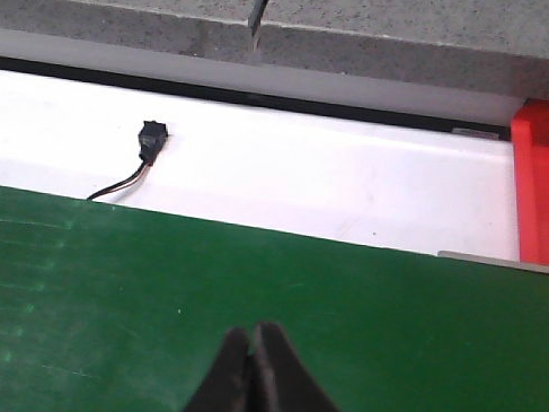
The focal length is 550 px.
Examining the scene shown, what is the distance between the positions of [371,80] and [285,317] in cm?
23.9

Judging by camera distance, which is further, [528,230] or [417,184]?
[417,184]

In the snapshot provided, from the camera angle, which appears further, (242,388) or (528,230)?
(528,230)

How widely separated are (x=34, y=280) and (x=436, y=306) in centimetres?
23.2

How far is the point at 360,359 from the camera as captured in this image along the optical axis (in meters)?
0.293

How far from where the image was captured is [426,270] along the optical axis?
323mm

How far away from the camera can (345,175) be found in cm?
45.6

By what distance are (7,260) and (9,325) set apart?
0.044m

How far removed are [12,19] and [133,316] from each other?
12.28 inches

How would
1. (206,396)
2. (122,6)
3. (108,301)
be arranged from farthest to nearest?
(122,6) > (108,301) > (206,396)

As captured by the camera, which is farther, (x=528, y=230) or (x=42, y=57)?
(x=42, y=57)

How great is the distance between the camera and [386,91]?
47.1 centimetres

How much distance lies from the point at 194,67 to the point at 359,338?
0.978ft

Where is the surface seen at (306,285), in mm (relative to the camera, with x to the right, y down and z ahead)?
(18, 46, 319)

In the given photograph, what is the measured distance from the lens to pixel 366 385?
0.285 meters

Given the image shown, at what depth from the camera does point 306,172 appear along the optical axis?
1.502 feet

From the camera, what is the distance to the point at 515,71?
1.351 feet

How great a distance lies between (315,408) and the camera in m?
0.081

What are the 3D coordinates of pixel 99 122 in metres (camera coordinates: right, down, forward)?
(-0.156, -0.074, 0.491)

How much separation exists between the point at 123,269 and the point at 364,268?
0.143 metres

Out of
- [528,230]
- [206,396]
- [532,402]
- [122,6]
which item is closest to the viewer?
[206,396]

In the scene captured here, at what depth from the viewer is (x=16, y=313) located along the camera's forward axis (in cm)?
30.9

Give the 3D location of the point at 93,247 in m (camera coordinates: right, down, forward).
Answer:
(-0.111, 0.026, 0.335)
